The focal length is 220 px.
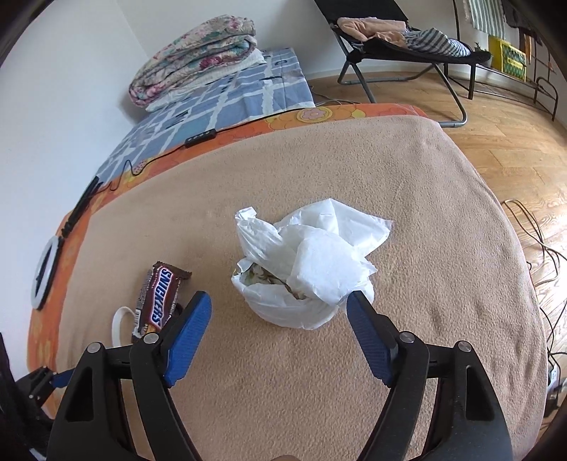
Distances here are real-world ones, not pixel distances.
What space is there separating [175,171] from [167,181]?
0.020m

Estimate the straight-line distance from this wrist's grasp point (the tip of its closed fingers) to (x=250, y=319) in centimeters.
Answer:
4.6

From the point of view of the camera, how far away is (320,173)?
0.219 meters

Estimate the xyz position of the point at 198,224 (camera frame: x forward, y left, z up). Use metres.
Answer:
(0.228, 0.088, 0.012)

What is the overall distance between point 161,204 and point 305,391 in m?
0.279

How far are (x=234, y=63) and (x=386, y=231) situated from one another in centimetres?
108.8

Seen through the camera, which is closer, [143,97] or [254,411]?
[254,411]

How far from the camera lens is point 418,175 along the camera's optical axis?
0.614 ft

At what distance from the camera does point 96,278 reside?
240mm

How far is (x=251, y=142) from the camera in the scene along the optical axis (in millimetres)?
275

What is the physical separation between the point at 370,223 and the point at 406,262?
0.141ft

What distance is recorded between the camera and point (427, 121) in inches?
9.05

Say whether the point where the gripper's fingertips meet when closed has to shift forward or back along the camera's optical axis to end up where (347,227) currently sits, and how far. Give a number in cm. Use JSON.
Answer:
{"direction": "forward", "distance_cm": 3.2}

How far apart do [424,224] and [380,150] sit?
4.17 inches

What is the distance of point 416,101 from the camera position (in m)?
0.811

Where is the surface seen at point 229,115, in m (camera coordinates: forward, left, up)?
(0.461, 0.120, 0.291)

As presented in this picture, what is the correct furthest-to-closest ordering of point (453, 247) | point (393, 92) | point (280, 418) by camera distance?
point (393, 92) > point (453, 247) > point (280, 418)

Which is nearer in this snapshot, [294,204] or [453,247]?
[453,247]

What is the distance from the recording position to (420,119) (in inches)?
9.14

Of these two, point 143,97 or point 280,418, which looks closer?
point 280,418

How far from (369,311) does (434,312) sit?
0.084 meters

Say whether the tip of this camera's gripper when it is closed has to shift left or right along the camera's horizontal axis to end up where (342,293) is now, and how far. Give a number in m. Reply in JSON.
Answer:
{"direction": "right", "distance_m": 0.032}

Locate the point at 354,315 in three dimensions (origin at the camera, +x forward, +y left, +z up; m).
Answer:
(0.098, -0.037, -0.039)

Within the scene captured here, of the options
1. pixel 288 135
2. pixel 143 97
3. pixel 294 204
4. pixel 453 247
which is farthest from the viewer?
pixel 143 97

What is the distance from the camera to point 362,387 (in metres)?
0.110

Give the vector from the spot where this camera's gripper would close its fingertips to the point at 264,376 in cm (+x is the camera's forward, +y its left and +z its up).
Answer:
(0.1, 1.1, -6.3)

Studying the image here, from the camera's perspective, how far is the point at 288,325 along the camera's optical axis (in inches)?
5.23
